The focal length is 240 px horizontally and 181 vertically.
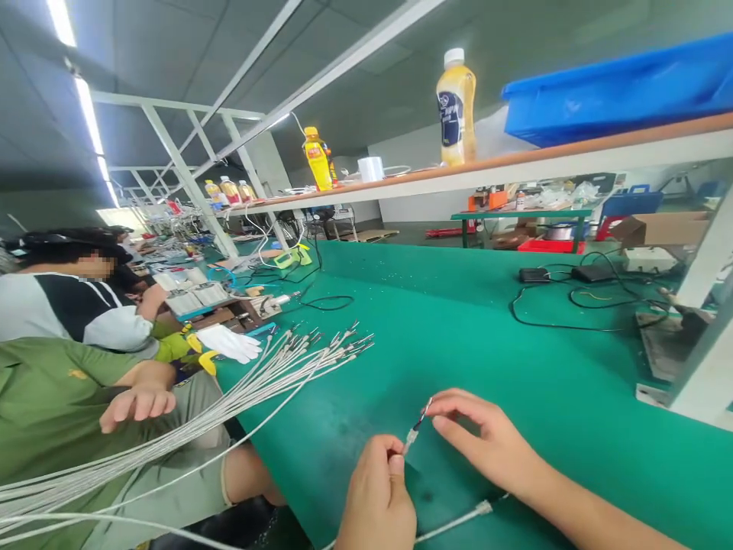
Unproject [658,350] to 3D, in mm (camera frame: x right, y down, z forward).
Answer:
(530, 180, 388)

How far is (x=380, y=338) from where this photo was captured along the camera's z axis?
0.561 m

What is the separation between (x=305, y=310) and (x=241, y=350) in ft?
0.774

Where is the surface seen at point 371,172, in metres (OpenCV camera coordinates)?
(0.016, -0.297, 0.527)

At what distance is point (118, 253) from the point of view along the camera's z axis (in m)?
1.103

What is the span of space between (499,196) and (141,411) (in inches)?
122.24

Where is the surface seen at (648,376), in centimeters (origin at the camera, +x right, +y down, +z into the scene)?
(45.8, 21.7, 34.9)

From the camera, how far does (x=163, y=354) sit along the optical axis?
3.462 ft

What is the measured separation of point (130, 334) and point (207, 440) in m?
0.552

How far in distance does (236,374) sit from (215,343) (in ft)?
0.352

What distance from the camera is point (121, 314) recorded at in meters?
0.920

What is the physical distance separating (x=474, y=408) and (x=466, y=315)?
1.221 ft

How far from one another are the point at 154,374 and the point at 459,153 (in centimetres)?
94.1

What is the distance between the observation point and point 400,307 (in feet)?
2.312

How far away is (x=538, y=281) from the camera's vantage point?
2.333 feet

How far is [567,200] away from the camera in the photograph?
194.2cm

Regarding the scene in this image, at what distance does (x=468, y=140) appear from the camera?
1.369 feet

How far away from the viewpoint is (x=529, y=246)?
2.642 m
